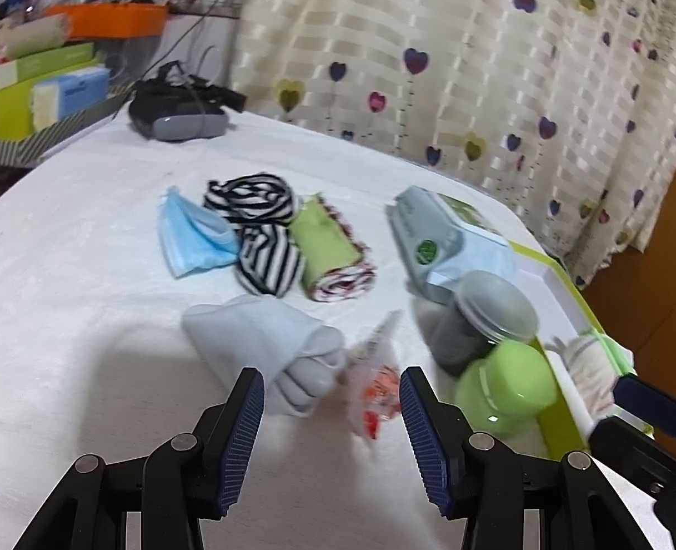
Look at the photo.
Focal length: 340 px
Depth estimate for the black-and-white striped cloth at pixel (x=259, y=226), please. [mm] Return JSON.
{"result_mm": 253}

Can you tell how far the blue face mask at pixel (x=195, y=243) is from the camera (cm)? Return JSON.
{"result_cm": 23}

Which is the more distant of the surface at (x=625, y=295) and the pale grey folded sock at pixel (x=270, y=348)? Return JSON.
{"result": "surface at (x=625, y=295)"}

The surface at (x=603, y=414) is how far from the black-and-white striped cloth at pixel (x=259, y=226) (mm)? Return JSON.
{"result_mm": 328}

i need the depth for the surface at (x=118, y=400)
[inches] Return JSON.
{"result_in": 6}

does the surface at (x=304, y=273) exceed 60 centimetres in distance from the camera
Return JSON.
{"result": false}

